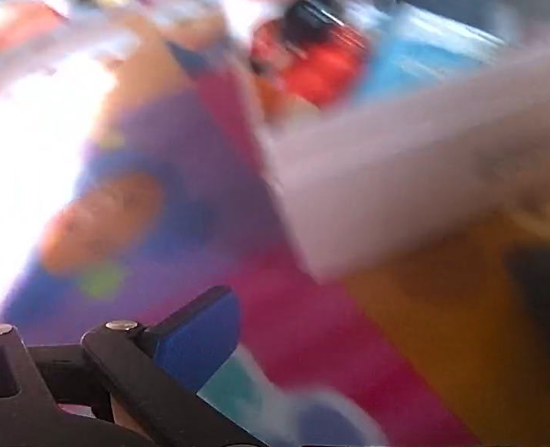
Which is closer to the camera if you compare the point at (x=129, y=271) and the box at (x=468, y=138)?
The box at (x=468, y=138).
Tell me if the point at (x=255, y=367) is beyond 500mm from the camera.
Nope.
what's the gap in depth from the point at (x=337, y=412) to the point at (x=542, y=177)
39mm.
Does the point at (x=185, y=135) lie beyond 200mm of the camera?
Yep.
